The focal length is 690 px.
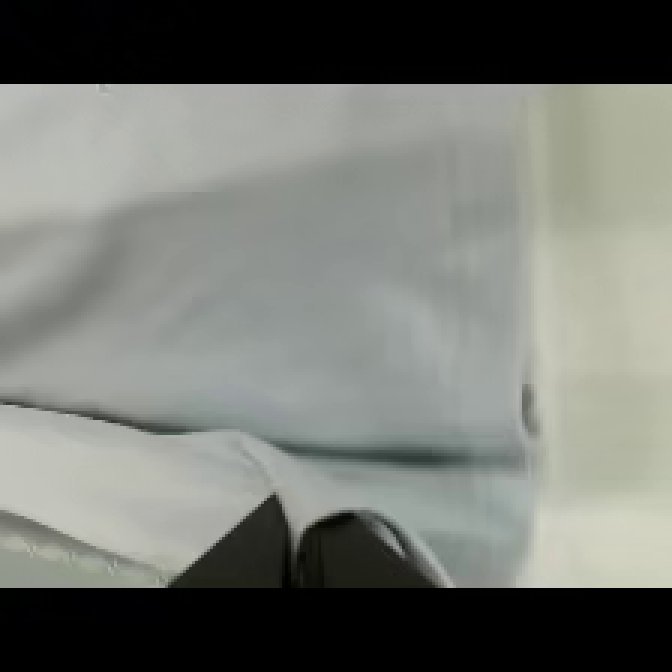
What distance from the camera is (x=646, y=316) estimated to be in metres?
0.200

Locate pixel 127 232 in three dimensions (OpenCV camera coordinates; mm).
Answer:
(-73, -62, 304)

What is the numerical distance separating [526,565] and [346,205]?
0.463ft

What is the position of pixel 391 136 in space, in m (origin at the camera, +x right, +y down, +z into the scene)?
(0.033, -0.079, 0.229)

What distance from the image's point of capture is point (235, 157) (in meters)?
0.264

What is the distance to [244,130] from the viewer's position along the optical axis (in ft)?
0.851

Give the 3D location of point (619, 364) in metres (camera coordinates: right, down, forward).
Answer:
(0.099, -0.003, 0.207)

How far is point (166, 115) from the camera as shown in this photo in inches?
10.91

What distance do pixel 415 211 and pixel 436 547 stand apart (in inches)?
4.82

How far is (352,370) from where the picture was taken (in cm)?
25.9

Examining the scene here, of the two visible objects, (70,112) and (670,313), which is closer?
(670,313)

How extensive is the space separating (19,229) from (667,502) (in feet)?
0.976

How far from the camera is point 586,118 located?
0.196 m

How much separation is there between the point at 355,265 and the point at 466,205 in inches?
1.79

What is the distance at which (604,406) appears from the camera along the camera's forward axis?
213 millimetres

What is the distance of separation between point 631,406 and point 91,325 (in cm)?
23.4

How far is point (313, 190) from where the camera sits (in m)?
0.250

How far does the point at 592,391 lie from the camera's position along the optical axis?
0.214 m

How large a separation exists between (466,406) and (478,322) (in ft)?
0.098

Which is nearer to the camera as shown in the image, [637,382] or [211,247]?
[637,382]
